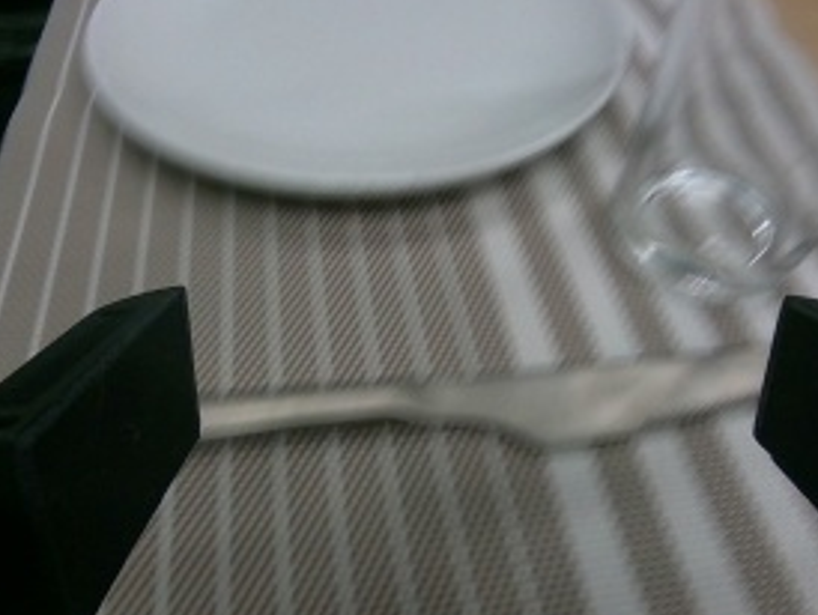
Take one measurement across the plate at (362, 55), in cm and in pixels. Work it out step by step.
True size ~ 18.8 cm
Edge pixels: (85, 70), (622, 70)
Size in the image = 622 - 85 = 537 px
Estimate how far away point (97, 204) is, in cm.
20.9
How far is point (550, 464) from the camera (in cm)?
15.7
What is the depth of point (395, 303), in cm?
18.6
